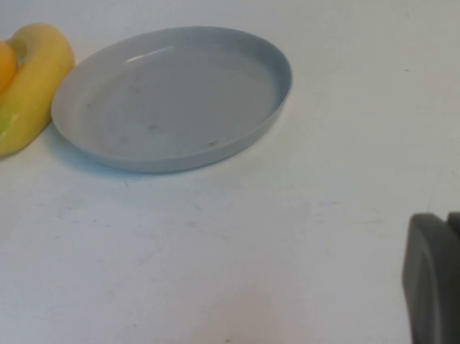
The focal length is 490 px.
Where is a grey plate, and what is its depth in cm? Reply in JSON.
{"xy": [175, 99], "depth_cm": 41.5}
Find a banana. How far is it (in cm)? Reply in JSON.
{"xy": [44, 52], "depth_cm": 43.1}
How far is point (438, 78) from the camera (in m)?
0.408
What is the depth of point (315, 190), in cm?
32.5
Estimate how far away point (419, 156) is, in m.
0.341
